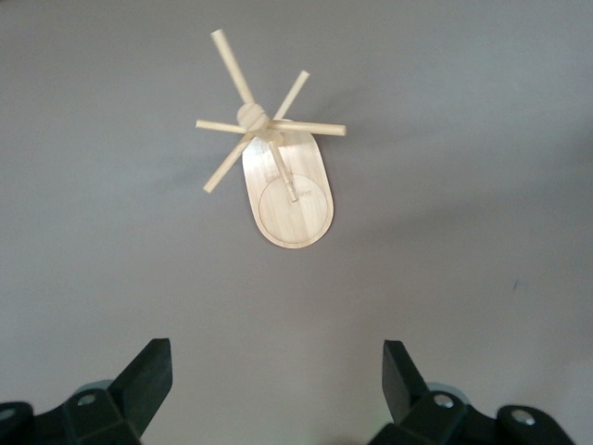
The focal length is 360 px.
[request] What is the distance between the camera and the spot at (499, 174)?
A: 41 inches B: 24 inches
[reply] B: 24 inches
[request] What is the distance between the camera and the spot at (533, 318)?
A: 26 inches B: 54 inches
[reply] A: 26 inches
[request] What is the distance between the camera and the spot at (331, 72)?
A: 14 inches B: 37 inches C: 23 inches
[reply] C: 23 inches
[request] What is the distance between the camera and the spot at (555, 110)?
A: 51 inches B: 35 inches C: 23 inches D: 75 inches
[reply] C: 23 inches
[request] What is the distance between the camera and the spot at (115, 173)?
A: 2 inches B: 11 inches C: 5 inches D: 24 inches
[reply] D: 24 inches
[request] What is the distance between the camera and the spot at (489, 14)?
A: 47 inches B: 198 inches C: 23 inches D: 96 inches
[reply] C: 23 inches
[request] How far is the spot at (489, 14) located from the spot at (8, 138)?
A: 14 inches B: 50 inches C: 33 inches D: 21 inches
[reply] C: 33 inches
